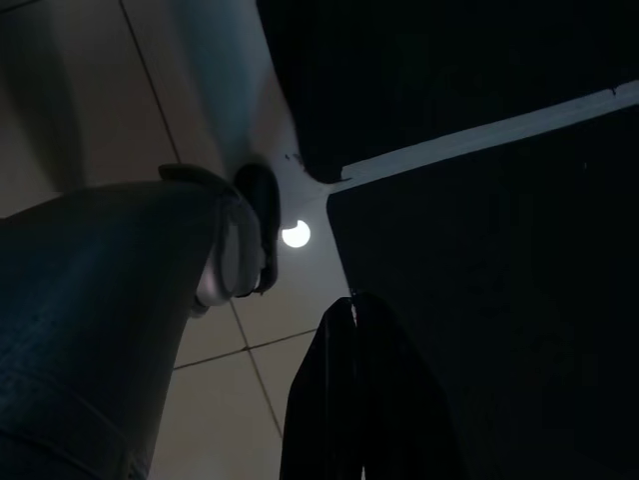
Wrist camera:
Q1. Less than 110 cm between the lens and the spot at pixel x=440, y=106? (Y/N)
A1. Y

Q2. How far would I have to move to get from the spot at pixel x=408, y=149 to the spot at pixel x=440, y=106 in a straight line? [centimetres]
A2. roughly 7.0 cm

Q3. Guess how far the spot at pixel x=551, y=118 is from the lens. [centimetres]
A3. roughly 55.1 cm

Q4. Range to the spot at pixel x=408, y=149? [centimetres]
A4. roughly 57.0 cm

Q5. The spot at pixel x=539, y=136 or the spot at pixel x=242, y=359, which one's closer?
A5. the spot at pixel x=539, y=136

Q6. Depth to the spot at pixel x=420, y=125, please. [centimetres]
A6. roughly 56.0 cm

Q7. How much distance lies between the spot at pixel x=330, y=219 and the spot at pixel x=420, y=125, point to point? [centimetres]
A7. roughly 18.3 cm

